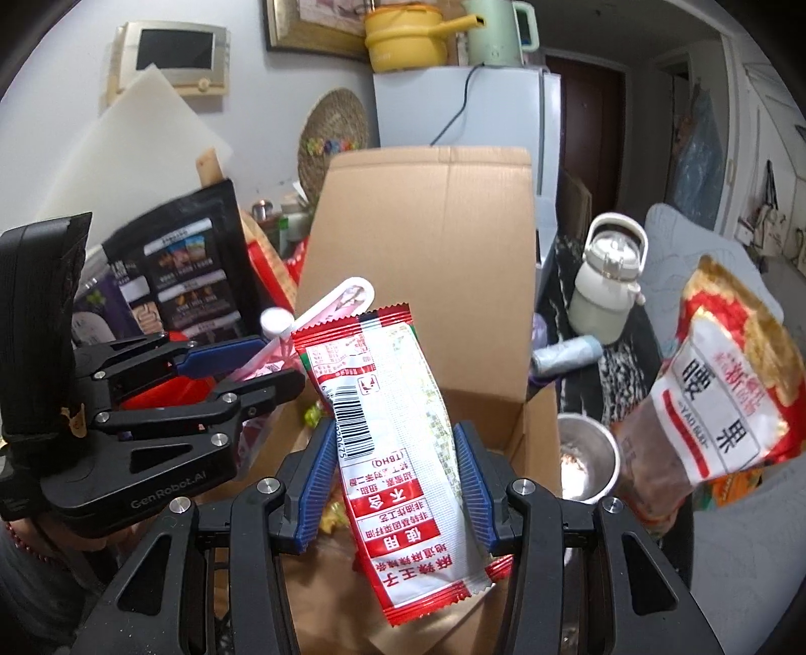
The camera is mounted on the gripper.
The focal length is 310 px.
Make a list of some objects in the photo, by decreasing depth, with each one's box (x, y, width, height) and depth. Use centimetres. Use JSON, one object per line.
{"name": "white refrigerator", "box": [374, 67, 187, 198], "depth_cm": 58.2}
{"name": "woven round basket", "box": [298, 88, 71, 118], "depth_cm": 45.1}
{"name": "white insulated water bottle", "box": [568, 212, 80, 133], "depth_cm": 34.4}
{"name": "cardboard box", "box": [250, 147, 310, 508], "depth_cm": 27.3}
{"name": "stainless steel cup", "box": [558, 413, 62, 91], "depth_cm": 25.7}
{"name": "black food pouch", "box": [103, 179, 157, 164], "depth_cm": 25.3}

